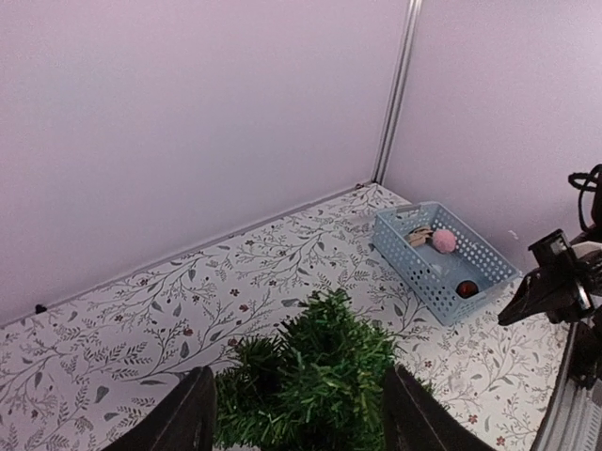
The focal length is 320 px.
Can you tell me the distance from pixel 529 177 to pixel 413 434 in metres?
0.838

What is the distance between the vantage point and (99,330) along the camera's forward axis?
1.449 feet

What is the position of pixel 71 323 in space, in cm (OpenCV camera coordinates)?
(-38.6, 17.5, 43.6)

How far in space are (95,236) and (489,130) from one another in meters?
0.927

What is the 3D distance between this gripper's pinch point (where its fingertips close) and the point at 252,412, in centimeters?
14.1

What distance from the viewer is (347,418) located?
0.550 ft

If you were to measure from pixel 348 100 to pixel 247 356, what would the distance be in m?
0.705

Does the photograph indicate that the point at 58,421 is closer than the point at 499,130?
Yes

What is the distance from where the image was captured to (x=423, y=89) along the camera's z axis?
82.0cm

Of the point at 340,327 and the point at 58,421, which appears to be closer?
the point at 340,327

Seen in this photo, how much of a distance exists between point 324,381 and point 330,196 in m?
0.764

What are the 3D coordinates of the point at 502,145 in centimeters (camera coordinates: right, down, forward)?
(53.0, -19.8, 70.1)

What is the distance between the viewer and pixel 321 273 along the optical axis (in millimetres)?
628

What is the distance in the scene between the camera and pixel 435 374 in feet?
1.478

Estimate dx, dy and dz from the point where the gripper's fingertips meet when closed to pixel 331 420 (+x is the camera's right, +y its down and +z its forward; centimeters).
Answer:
(2.2, 8.0, 9.0)

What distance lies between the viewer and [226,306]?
52.9 cm

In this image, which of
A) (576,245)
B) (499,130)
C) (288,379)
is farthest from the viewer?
(499,130)

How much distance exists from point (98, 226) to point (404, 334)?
570 millimetres

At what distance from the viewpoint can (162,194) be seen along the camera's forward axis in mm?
555

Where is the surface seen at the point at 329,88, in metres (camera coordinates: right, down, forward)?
(0.074, -0.311, 0.706)

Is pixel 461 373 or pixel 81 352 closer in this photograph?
pixel 81 352

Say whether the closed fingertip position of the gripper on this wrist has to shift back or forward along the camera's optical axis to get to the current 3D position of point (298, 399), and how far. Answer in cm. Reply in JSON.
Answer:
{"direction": "forward", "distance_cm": 6.4}

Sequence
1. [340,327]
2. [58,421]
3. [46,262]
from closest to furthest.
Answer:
[340,327] → [58,421] → [46,262]

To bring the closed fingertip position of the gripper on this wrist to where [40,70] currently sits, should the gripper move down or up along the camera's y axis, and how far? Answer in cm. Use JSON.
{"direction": "up", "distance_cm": 25.8}

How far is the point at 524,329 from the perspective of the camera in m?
0.535

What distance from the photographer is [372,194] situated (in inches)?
36.54

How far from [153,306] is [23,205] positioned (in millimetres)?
281
